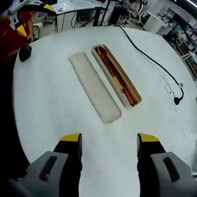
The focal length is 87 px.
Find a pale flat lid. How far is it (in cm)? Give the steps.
Position in the image: (94, 87)
Opposite edges: (85, 93), (103, 82)
Apparent span = sqrt((103 - 85)^2 + (93 - 82)^2) = 21 px
Physical span: about 5.7 cm
Depth = focal length * physical span / apparent span = 87 * 5.7 / 21 = 23.6 cm
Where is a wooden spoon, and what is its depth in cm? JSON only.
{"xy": [102, 55], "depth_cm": 26.3}
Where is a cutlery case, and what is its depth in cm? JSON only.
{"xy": [116, 76], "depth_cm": 25.3}
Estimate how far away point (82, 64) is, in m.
0.250
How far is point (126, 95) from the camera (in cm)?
24.1
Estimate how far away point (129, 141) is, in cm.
20.5
